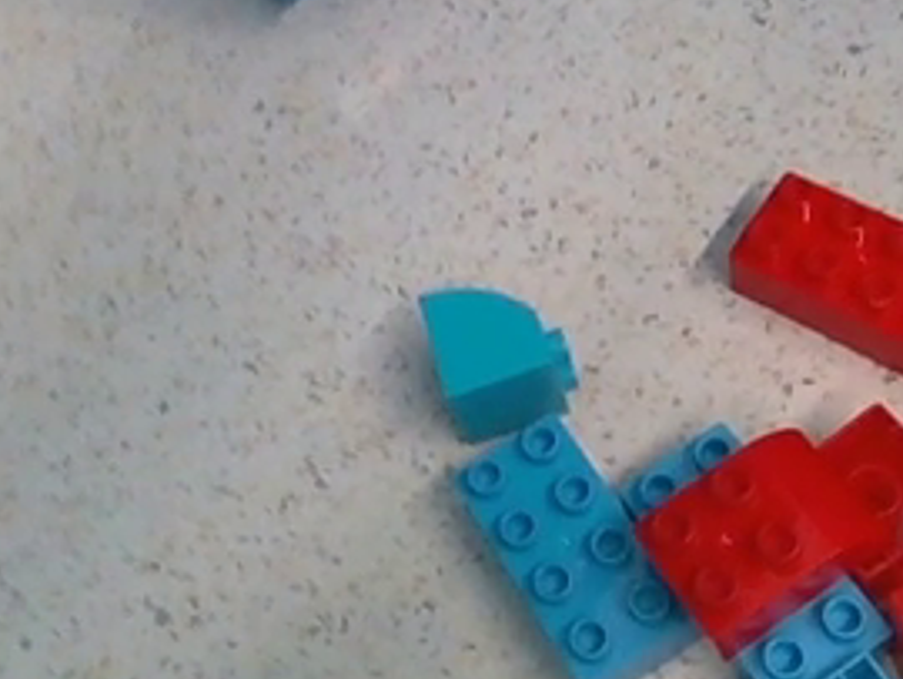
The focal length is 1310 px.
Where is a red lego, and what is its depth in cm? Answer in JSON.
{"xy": [861, 275], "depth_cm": 33.4}
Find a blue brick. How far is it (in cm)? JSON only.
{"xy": [837, 627], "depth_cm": 28.7}
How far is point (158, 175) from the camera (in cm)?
43.1
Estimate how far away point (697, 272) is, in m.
0.37
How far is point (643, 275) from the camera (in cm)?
37.1
